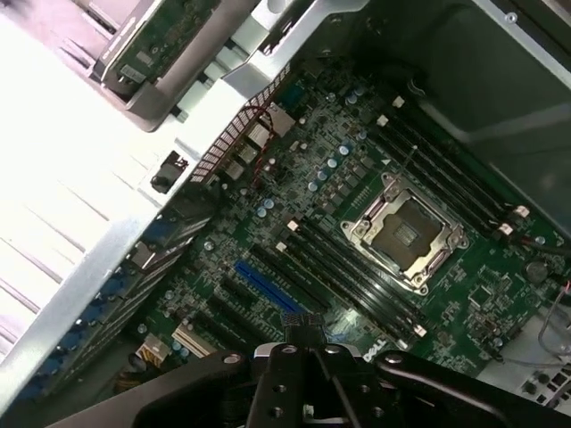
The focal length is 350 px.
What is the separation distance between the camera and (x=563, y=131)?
0.208m

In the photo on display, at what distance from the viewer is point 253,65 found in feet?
0.576

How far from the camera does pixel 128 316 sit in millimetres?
288

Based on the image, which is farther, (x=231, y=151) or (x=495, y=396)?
(x=231, y=151)

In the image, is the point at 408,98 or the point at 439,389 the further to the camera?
the point at 408,98

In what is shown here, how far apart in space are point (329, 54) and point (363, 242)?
0.158 meters

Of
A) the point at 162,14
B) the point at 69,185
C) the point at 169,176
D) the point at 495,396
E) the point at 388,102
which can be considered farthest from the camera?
the point at 69,185

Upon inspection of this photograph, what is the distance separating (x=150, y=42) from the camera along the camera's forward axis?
0.852ft

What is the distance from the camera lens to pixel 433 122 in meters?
0.311

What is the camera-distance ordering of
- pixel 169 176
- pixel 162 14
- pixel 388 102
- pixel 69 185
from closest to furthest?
pixel 169 176, pixel 162 14, pixel 388 102, pixel 69 185

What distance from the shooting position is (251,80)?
6.68 inches

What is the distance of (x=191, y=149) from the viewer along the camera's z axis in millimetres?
165

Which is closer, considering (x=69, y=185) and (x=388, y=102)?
(x=388, y=102)

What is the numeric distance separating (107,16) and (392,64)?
0.813 ft

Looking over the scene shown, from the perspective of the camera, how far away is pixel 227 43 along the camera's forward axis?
0.324 meters

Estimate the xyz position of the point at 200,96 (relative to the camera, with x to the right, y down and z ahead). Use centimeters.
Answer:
(-7.9, -11.4, 32.8)

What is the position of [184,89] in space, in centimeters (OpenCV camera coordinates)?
(-9.3, -11.9, 32.4)

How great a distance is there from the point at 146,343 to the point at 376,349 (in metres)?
0.210

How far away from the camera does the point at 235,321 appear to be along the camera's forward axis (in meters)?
0.324

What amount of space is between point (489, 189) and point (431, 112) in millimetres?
87

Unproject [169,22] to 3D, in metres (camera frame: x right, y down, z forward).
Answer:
(-0.087, -0.147, 0.261)
